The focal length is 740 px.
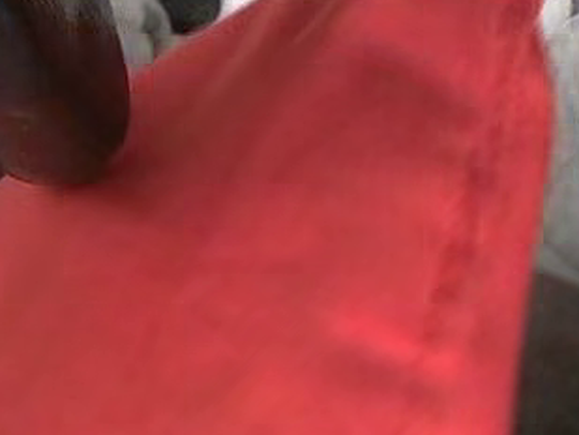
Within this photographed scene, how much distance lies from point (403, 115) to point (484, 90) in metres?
0.010

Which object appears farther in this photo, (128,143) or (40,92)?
(128,143)

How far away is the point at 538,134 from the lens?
0.291ft

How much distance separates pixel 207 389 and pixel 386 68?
0.043 meters

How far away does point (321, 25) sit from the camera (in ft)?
0.311

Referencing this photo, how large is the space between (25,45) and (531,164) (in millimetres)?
58

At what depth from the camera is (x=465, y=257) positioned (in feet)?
0.275

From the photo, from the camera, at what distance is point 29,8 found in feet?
0.211

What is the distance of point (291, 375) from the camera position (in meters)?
0.080

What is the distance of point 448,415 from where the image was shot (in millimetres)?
82

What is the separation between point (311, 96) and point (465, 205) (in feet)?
0.074

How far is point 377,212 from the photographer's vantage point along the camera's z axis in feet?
0.271

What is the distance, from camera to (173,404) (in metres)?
0.080

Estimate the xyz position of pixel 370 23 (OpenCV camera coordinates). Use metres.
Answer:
(0.010, -0.025, 0.092)

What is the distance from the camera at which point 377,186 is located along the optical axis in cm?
8.4

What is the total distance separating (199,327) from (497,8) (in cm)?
5.2

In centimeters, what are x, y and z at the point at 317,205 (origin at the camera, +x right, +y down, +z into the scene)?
(0.3, -0.1, 8.3)

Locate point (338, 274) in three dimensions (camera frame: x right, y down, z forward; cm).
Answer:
(0.5, 0.6, 8.1)

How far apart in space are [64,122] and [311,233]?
29 mm
